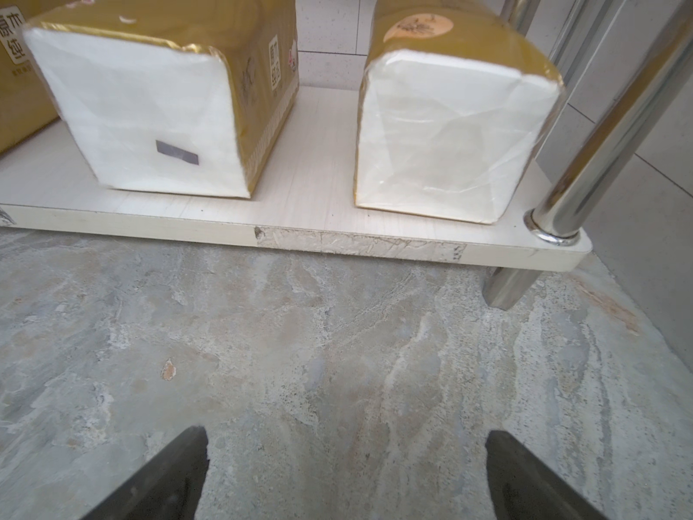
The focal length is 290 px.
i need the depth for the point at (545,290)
23.3 centimetres.

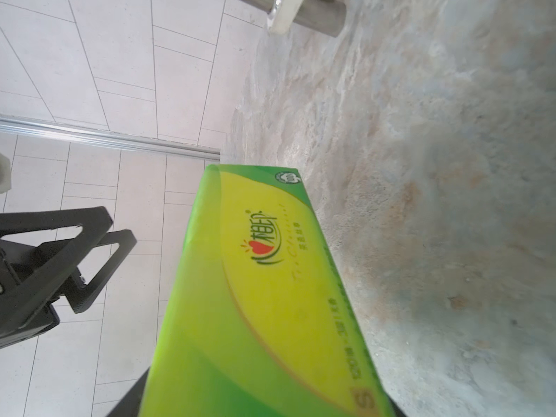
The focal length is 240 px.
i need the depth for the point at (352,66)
22.0 centimetres.

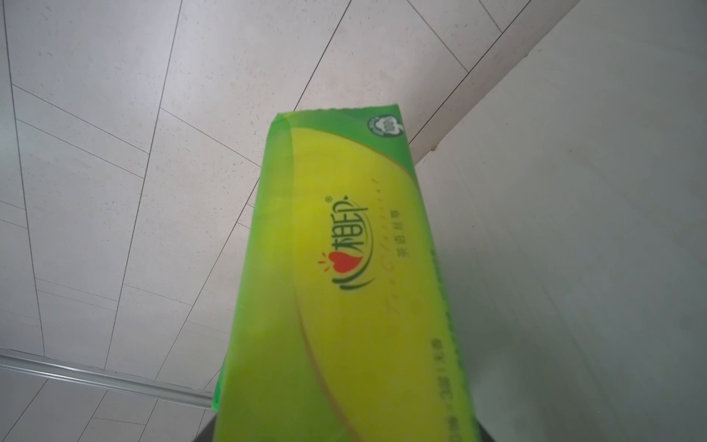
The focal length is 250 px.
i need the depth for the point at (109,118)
27.8 centimetres.

